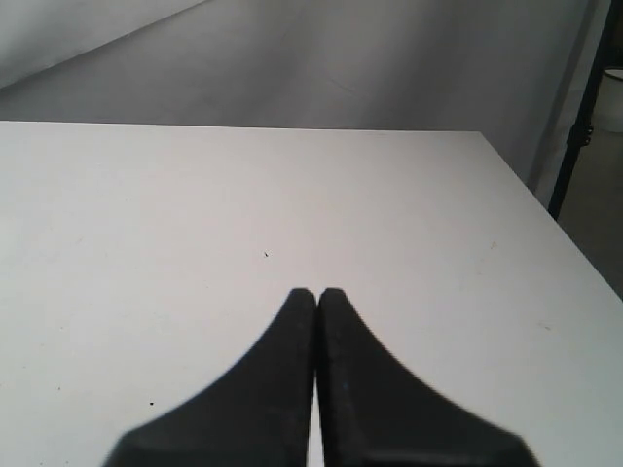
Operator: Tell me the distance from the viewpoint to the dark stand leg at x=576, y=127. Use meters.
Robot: 0.84
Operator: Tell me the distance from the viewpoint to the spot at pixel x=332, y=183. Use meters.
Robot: 0.54
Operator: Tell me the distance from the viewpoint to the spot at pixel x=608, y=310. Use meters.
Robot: 0.39
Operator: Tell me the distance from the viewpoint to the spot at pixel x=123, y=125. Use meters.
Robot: 0.64
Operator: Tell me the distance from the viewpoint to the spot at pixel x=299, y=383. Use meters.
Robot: 0.07
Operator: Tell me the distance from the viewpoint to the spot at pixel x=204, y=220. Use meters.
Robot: 0.47
